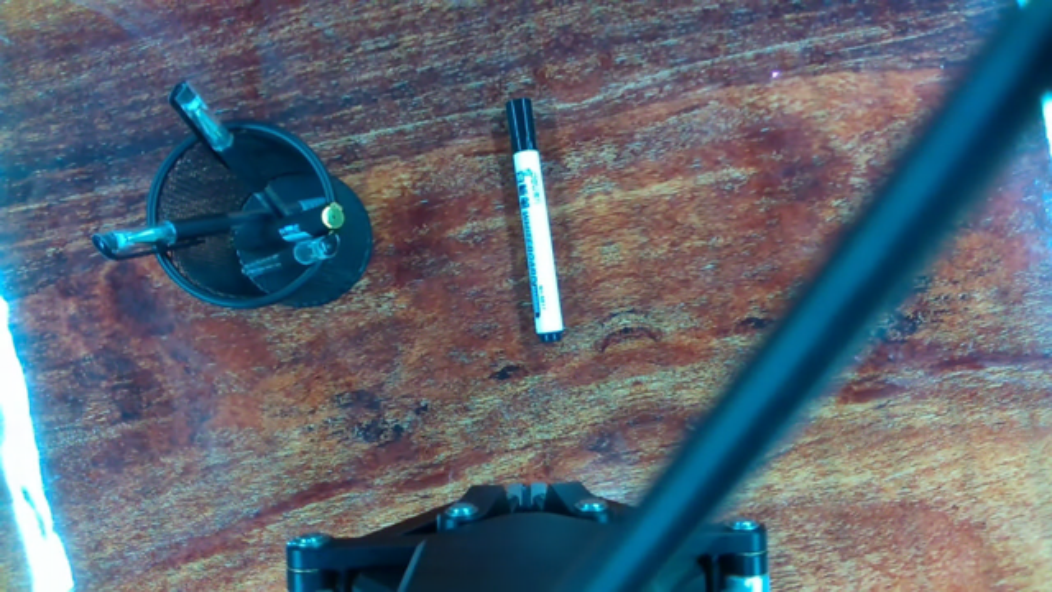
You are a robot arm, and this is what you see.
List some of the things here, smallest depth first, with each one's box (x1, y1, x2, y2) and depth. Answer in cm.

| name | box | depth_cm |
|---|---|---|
| black pen | [169, 81, 288, 215] | 33.5 |
| black pen | [92, 212, 270, 260] | 33.7 |
| black pen | [242, 234, 340, 278] | 34.1 |
| black pen | [235, 202, 345, 250] | 34.8 |
| black mesh pen holder | [146, 122, 371, 309] | 37.6 |
| white marker pen | [506, 99, 564, 342] | 44.1 |

